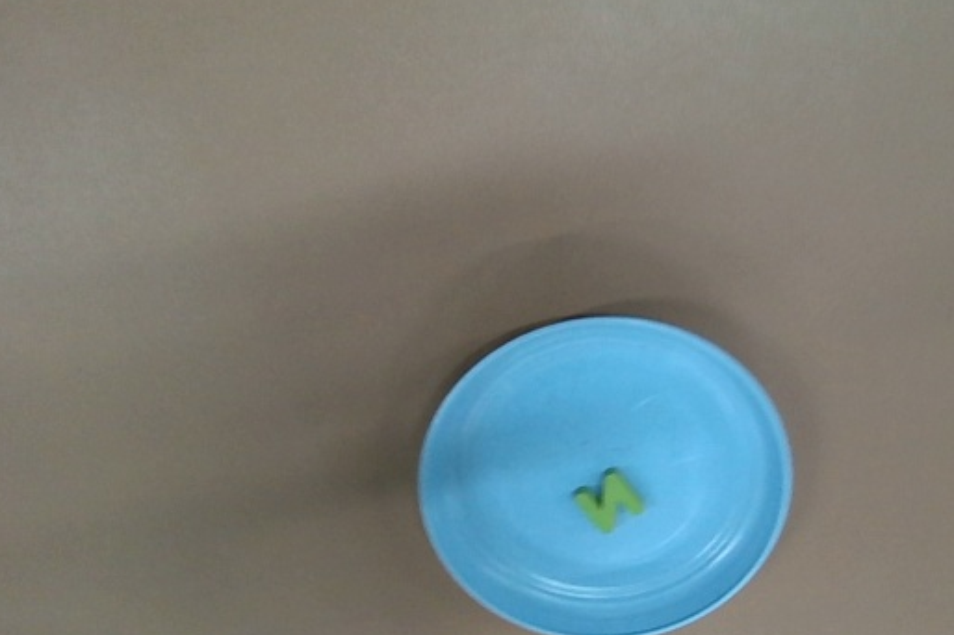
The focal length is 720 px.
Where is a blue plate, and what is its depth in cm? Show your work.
Pixel: (605, 461)
Opposite edges: (420, 479), (791, 479)
Apparent size = 791 - 420 = 371 px
True size: about 19.5 cm
Distance from the camera = focal length * true size / apparent size = 720 * 19.5 / 371 = 37.8 cm
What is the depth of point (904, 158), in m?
0.334
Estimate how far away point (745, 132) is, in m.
0.331
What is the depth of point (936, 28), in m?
0.313
